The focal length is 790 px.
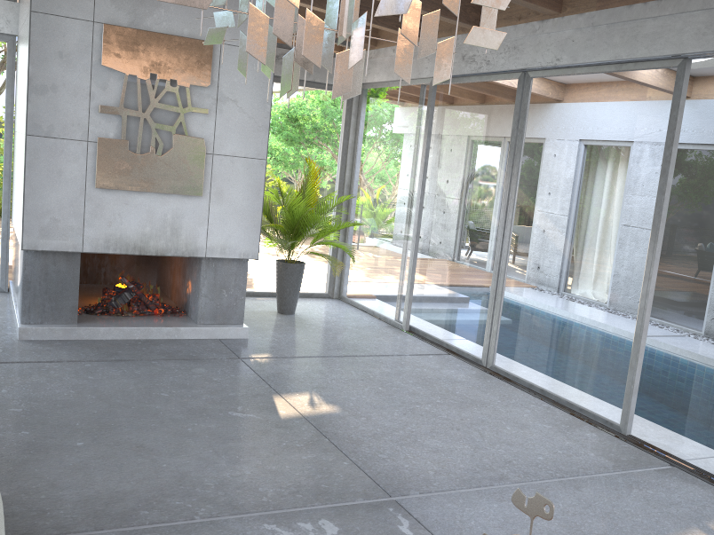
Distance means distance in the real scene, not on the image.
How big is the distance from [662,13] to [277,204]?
543 cm

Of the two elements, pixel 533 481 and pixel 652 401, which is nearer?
pixel 533 481

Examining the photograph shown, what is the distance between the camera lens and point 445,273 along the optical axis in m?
8.10

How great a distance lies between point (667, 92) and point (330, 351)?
369 cm

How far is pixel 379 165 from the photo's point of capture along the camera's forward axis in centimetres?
936

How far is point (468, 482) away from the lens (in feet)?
15.1

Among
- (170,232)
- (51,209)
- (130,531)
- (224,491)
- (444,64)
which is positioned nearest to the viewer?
(444,64)

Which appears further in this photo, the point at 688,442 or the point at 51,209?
the point at 51,209

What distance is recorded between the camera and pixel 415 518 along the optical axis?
4061 millimetres

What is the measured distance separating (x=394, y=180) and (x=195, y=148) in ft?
8.82

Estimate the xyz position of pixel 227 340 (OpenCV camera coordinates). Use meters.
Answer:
(-1.22, 0.69, 7.45)

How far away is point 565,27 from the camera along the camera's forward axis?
20.7ft

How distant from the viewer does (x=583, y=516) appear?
4.27 metres

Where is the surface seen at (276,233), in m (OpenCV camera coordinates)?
(-0.99, -0.42, 9.82)

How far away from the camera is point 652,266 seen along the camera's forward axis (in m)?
5.58

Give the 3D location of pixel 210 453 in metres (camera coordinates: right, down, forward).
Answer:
(-0.87, 1.10, 4.66)

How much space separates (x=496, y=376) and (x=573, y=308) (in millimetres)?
1111

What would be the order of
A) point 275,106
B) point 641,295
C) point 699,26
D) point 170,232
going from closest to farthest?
point 699,26 → point 641,295 → point 170,232 → point 275,106

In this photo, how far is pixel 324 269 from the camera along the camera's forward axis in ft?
33.4

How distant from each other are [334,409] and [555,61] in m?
3.33

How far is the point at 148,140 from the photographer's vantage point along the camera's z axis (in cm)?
688

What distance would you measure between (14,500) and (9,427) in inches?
40.9

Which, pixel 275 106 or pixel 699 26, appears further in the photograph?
pixel 275 106
